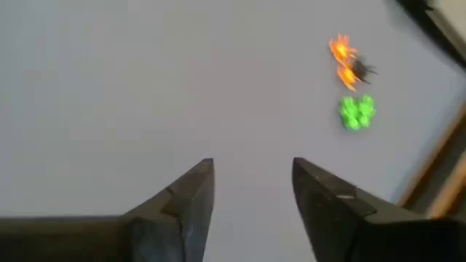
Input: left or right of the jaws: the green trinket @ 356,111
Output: right
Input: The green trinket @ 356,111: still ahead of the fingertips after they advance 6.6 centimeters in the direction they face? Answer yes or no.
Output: Yes.
